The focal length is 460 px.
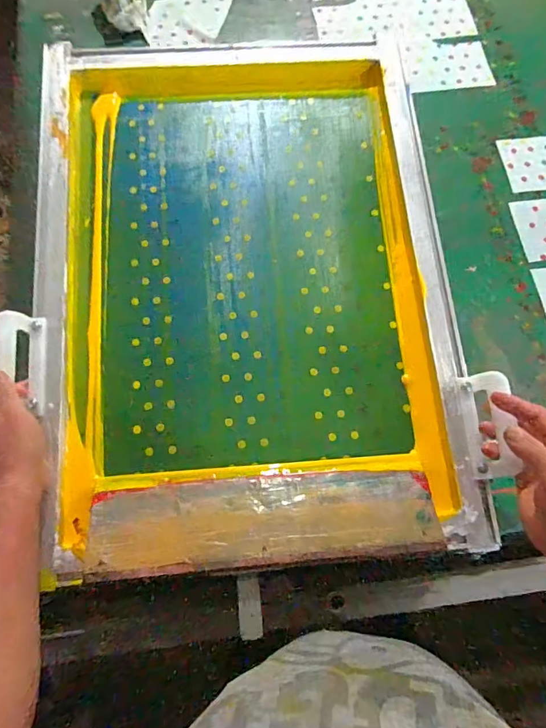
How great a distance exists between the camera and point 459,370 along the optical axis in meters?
0.576

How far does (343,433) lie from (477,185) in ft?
1.597

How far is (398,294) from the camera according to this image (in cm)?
62.5

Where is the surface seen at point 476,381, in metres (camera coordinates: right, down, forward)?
(0.248, 0.022, 0.559)

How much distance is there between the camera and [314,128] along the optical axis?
2.301 ft

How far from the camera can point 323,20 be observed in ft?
2.919

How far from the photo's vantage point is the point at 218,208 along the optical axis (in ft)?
2.149

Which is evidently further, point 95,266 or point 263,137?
point 263,137

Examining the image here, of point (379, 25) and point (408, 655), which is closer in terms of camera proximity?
point (408, 655)

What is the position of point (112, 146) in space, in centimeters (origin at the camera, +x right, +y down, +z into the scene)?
(-23.6, -31.7, 67.5)

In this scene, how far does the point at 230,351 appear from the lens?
59.2 cm

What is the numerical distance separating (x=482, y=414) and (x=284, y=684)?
1.202 feet

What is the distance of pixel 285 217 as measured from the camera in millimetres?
652

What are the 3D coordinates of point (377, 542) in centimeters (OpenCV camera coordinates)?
(11.3, 19.3, 48.6)

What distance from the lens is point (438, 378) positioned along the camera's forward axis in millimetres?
565

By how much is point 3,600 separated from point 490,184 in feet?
2.834

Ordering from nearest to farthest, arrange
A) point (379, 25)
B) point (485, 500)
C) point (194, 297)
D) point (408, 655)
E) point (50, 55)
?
1. point (408, 655)
2. point (485, 500)
3. point (194, 297)
4. point (50, 55)
5. point (379, 25)

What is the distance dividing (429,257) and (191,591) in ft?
1.641

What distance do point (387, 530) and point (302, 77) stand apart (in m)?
0.661

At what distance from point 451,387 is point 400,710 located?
343 mm

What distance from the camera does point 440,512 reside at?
1.716ft

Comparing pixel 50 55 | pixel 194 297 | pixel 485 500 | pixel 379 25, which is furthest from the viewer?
pixel 379 25
